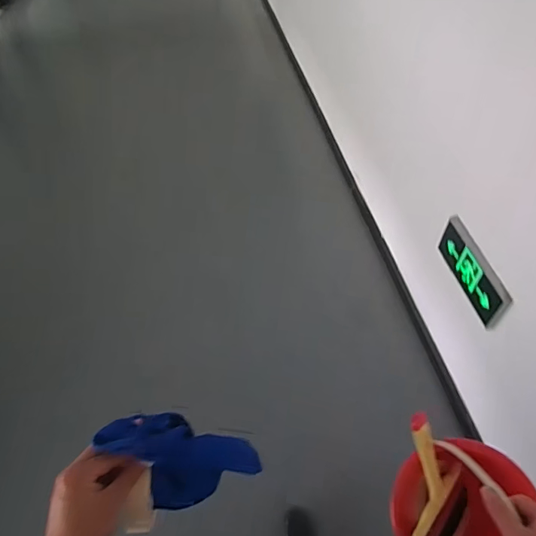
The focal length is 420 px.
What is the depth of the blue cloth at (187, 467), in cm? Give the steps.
Edge pixels: (95, 450), (256, 451)
Physical span ≈ 18.4 cm
Span in pixels = sqrt((256 - 95)^2 + (451 - 450)^2) = 161 px
Distance = focal length * physical span / span in pixels = 420 * 18.4 / 161 = 48.0 cm
